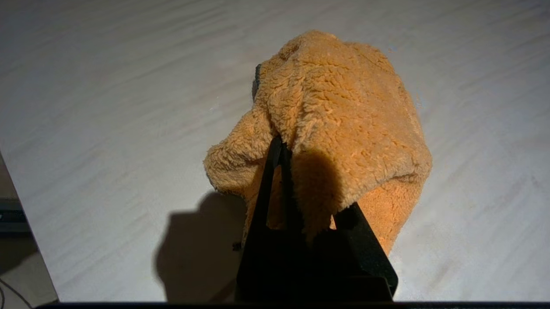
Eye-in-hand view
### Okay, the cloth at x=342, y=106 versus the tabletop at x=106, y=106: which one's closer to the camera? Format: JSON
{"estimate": "cloth"}

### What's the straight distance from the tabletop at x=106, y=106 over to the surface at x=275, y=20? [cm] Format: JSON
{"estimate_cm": 15.8}

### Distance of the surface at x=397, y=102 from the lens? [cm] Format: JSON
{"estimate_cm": 12.7}

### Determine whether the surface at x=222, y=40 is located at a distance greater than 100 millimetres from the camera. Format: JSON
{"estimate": true}

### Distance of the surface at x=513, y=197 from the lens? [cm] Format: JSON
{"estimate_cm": 21.4}

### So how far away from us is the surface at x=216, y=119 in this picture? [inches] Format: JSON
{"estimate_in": 8.7}

